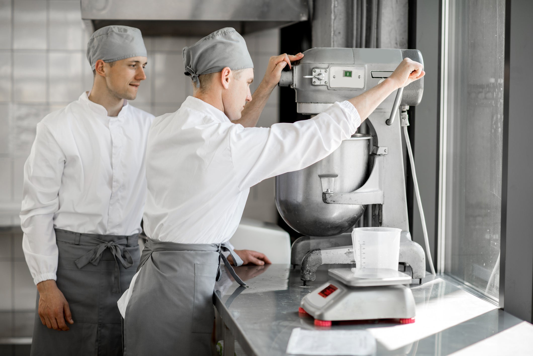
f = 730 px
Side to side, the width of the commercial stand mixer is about 1.4ft.
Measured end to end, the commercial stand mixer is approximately 3.0ft.
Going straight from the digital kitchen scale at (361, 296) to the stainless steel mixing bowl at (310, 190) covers 1.7ft.
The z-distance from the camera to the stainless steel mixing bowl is 8.2ft.
